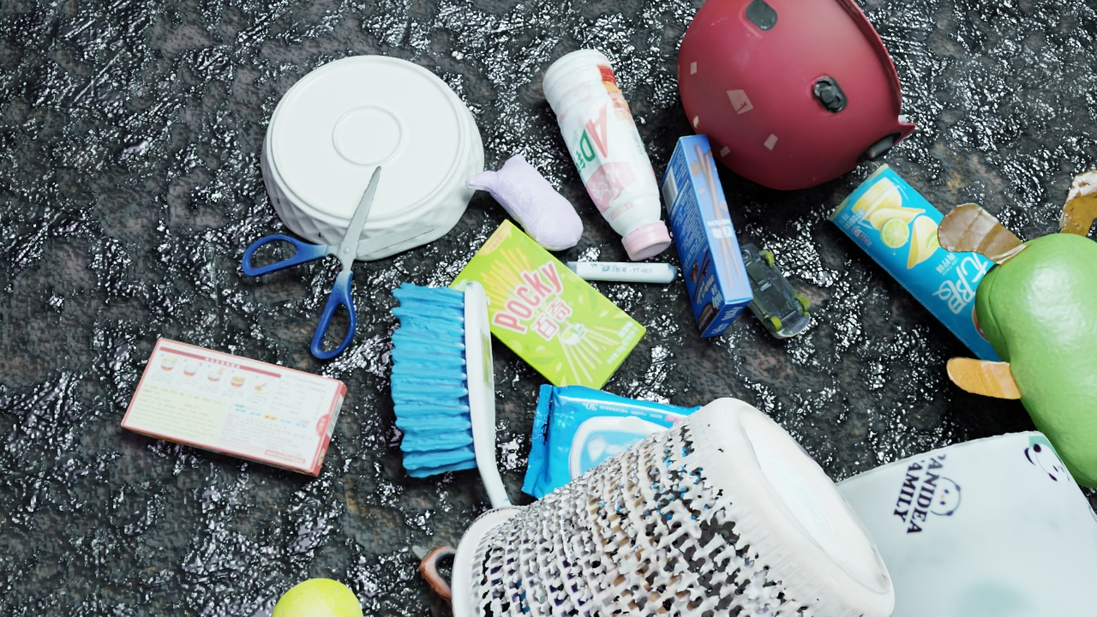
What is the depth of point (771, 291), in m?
0.679
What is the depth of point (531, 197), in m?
0.688
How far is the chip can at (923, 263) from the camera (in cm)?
69.7
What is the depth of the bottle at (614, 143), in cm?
72.2
